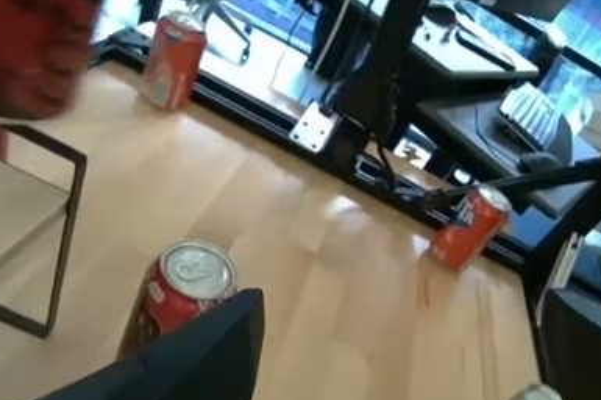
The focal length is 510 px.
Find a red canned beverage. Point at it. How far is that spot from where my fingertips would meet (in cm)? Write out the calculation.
Where the fingertips would meet: at (401, 309), depth: about 11.0 cm
Red canned beverage: at (178, 49), depth: about 64.5 cm
Forward = object depth - fingertip depth = 64.5 - 11.0 = 53.5 cm
Right of the fingertips: about -23.5 cm
Down from the fingertips: about -23.9 cm
Straight-line distance = sqrt(forward^2 + right^2 + down^2) = sqrt(53.5^2 + (-23.5)^2 + (-23.9)^2) = 63.1 cm
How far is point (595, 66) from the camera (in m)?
3.383
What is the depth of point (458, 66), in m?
1.083
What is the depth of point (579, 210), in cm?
75.0
